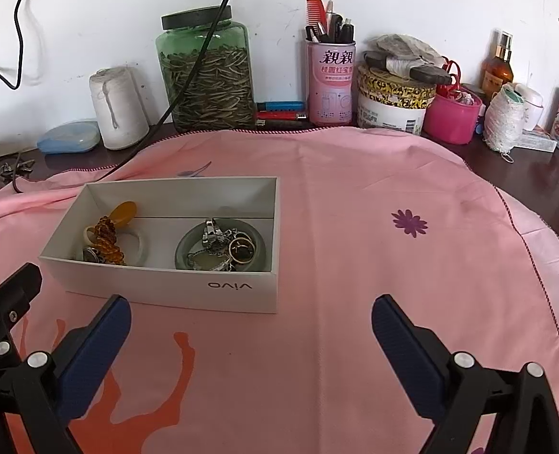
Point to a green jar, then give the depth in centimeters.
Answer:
(208, 76), 29.7 centimeters

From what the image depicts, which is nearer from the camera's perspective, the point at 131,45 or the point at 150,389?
the point at 150,389

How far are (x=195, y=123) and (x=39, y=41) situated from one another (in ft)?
1.086

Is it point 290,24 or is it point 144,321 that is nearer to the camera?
point 144,321

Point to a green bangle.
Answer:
(189,238)

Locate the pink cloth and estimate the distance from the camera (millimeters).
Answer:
(349, 334), 183 millimeters

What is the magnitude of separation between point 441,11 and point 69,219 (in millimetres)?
529

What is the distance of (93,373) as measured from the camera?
68mm

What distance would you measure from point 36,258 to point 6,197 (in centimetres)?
14.1

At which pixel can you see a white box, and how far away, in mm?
(177,282), 175 mm

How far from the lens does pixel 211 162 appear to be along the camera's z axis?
0.325 metres

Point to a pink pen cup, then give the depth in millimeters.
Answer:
[330,83], 329 millimeters

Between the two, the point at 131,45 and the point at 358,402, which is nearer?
the point at 358,402

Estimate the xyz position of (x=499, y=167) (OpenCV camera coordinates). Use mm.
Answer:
(314, -79, 324)

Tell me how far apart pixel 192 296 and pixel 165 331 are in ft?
0.115

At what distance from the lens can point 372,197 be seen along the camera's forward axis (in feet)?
0.905

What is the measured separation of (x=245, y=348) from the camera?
179 millimetres

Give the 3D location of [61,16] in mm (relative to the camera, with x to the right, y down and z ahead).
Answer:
(-322, -321, 265)

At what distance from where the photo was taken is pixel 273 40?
0.343m

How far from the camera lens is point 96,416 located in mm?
136

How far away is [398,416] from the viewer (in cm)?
14.1

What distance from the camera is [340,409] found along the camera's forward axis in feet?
0.488
